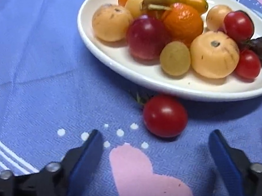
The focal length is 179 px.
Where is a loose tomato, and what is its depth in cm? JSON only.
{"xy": [164, 116], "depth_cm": 11.7}
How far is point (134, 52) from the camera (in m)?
0.158
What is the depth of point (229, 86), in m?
0.160
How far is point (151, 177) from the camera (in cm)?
10.9
